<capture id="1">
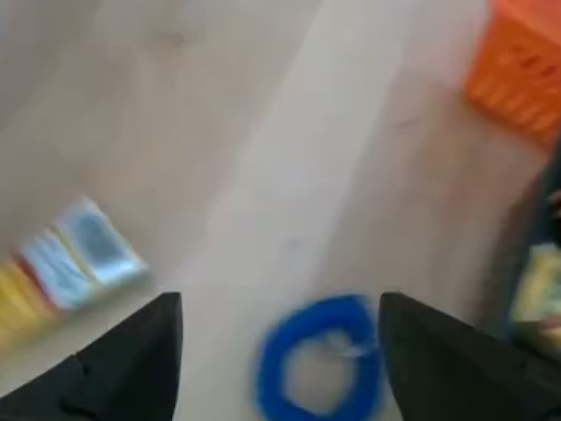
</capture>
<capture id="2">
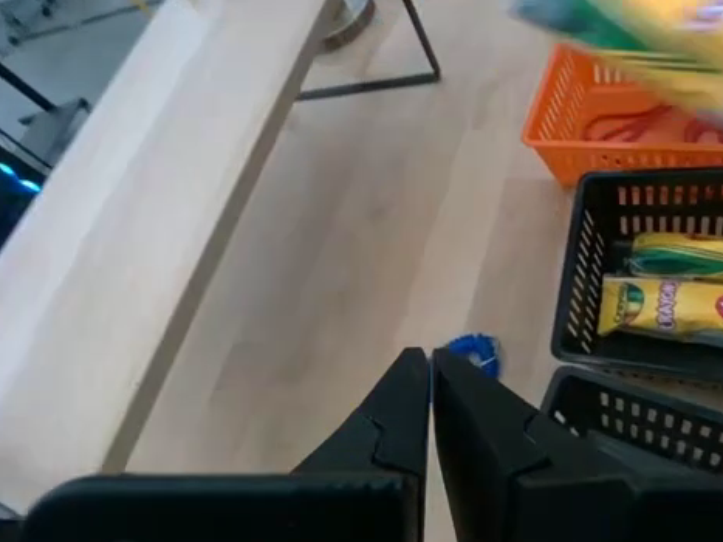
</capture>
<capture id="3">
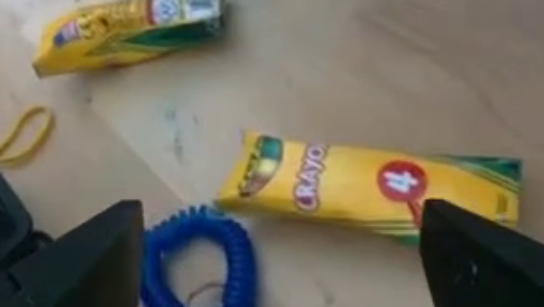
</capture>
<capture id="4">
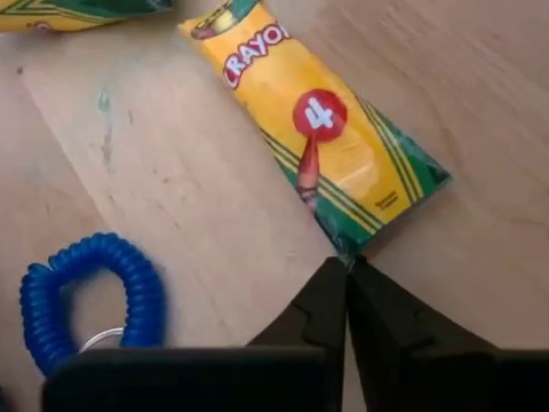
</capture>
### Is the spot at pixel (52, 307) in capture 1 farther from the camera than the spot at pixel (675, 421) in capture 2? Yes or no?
No.

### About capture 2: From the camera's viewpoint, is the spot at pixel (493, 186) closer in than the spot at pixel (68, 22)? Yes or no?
Yes.

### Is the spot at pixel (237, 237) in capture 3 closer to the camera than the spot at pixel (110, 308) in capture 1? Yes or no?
No.

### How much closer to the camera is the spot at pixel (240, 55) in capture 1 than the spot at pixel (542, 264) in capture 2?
103 mm.

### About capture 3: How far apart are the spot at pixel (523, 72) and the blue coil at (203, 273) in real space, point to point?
Approximately 141 mm.

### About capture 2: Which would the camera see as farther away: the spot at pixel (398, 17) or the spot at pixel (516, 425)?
The spot at pixel (398, 17).

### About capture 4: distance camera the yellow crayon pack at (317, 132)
Approximately 100 mm.

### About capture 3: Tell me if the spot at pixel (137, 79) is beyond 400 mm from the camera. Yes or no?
No.

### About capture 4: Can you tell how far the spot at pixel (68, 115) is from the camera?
Approximately 155 mm.

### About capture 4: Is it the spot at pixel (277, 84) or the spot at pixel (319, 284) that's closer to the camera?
The spot at pixel (319, 284).

